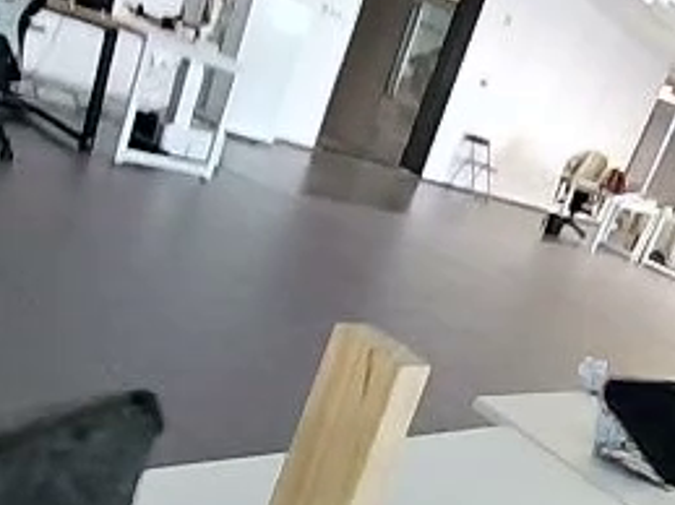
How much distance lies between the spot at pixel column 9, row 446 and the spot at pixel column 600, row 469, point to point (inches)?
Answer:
30.5
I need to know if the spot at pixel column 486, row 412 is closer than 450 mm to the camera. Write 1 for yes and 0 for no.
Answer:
0
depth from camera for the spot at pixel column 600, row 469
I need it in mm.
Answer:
759
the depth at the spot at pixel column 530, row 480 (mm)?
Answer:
687
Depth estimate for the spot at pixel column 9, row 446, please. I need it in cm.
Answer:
7.3
